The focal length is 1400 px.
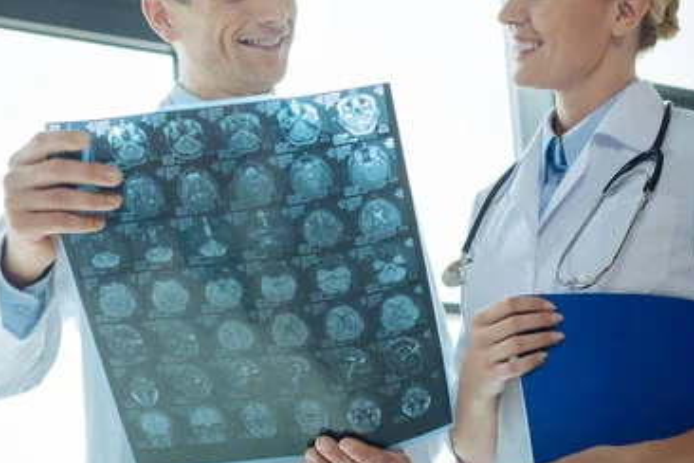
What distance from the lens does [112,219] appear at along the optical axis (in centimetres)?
136

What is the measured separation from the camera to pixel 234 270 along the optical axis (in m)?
1.36

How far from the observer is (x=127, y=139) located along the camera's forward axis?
135cm

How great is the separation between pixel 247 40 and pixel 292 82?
62.8 inches

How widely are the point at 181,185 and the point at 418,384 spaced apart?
0.30m

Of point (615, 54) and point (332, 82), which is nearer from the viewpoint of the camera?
point (615, 54)

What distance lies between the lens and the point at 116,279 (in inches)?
54.5

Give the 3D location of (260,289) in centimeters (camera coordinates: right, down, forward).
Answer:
(-8, 6, 136)

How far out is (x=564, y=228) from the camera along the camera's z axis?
149 cm

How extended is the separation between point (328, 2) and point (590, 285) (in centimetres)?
225

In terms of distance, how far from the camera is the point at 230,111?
1339 millimetres

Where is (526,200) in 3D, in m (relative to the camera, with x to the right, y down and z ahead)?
(0.20, -0.03, 1.55)

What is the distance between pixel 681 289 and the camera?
1.39 m

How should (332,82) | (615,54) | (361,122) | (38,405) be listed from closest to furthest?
(361,122), (615,54), (38,405), (332,82)

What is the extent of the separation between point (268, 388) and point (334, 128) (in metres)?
0.27

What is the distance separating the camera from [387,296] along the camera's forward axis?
52.5 inches

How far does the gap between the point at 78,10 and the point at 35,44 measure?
125 mm

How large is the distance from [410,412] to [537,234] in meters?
0.26

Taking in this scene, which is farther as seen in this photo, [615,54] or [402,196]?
[615,54]

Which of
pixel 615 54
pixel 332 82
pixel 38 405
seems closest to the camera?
pixel 615 54

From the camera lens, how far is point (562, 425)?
134 cm

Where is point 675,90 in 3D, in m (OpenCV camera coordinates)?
(1.00, -0.43, 4.30)

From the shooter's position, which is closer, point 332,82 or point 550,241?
point 550,241
